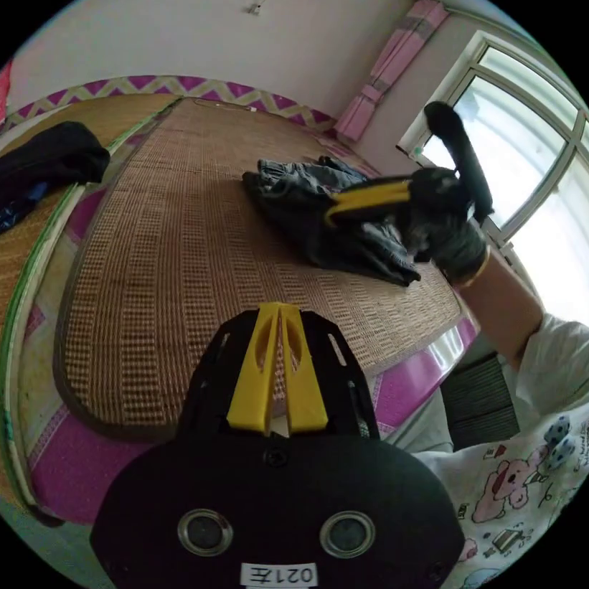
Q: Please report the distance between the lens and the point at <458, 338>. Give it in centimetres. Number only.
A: 49.1
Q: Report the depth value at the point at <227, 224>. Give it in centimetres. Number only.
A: 31.6
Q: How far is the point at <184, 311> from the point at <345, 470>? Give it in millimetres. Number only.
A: 220
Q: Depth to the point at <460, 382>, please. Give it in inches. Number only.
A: 40.1
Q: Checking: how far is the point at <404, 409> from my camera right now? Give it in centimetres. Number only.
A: 27.6
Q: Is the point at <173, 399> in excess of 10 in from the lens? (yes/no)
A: No
